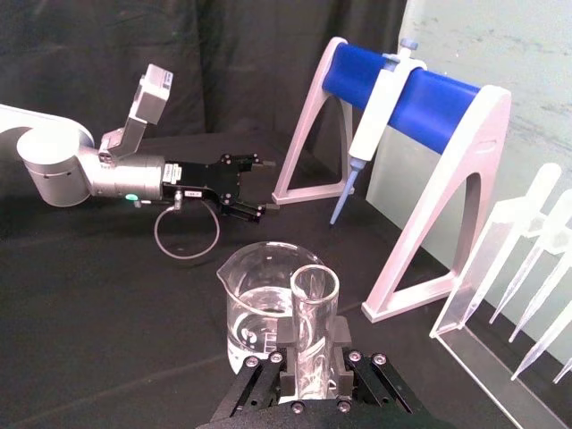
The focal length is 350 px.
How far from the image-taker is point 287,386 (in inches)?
5.31

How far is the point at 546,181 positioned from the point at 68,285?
1.701 feet

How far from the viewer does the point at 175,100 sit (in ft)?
2.655

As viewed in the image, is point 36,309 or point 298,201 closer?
point 36,309

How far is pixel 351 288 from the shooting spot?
484 millimetres

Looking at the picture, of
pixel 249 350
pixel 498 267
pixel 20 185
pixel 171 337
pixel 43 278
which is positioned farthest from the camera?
pixel 20 185

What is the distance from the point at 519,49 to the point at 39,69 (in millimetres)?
911

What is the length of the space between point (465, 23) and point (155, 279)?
77.8cm

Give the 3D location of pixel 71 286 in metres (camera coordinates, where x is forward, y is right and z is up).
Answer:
(0.431, -0.264, -0.088)

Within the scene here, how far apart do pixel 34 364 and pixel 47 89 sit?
58.2 cm

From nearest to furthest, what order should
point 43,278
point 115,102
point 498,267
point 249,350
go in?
point 249,350 < point 498,267 < point 43,278 < point 115,102

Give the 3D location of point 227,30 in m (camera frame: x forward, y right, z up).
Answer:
(0.782, -0.129, 0.413)

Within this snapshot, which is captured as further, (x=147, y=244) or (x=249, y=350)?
(x=147, y=244)

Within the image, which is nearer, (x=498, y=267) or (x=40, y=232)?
(x=498, y=267)

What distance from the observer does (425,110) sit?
374 mm

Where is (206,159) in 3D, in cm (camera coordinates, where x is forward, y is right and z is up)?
(76.3, -17.0, 12.1)

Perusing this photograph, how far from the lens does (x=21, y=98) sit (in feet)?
2.279

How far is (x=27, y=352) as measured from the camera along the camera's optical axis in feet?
1.169

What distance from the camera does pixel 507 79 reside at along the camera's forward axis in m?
0.674

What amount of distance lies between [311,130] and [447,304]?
0.688 metres

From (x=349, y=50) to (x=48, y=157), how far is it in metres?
0.403

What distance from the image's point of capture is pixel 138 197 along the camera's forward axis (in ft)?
1.432

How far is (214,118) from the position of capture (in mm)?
891
